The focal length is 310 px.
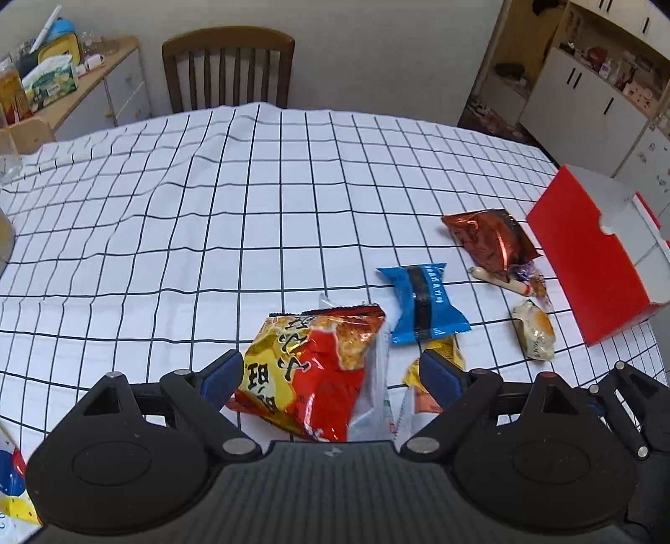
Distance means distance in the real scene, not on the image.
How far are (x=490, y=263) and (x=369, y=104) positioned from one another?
3.414 feet

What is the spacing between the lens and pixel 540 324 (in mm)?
250

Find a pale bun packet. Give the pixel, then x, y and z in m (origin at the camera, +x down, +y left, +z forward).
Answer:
(534, 331), at (0.049, -0.190, 0.248)

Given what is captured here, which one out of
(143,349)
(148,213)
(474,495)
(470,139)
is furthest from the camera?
(470,139)

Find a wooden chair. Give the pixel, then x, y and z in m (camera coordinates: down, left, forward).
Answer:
[229,38], at (-0.750, 0.320, 0.724)

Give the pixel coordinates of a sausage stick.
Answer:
(498, 283)

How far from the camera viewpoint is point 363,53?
35.28 inches

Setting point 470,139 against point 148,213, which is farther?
point 470,139

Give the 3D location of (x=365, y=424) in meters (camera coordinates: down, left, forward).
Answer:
(0.094, -0.022, 0.185)

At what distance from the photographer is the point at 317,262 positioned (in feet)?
0.96

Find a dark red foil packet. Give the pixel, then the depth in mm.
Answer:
(490, 239), 286 mm

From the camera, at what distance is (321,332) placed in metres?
0.18

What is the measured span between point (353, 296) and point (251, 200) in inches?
6.09

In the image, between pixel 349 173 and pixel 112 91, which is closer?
pixel 349 173

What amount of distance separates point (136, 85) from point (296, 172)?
33.46 inches

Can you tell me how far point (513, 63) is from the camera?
2.05 meters

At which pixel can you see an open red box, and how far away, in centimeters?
(586,260), 28.0 centimeters

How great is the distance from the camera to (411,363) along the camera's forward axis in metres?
0.25

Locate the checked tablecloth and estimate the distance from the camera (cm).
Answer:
(251, 209), 32.0 cm

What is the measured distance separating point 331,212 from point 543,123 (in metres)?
2.45

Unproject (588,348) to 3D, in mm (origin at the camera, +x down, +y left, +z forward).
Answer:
(85, -313, 279)

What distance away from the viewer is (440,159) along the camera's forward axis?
0.43 meters

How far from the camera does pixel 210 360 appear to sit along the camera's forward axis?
0.747 feet
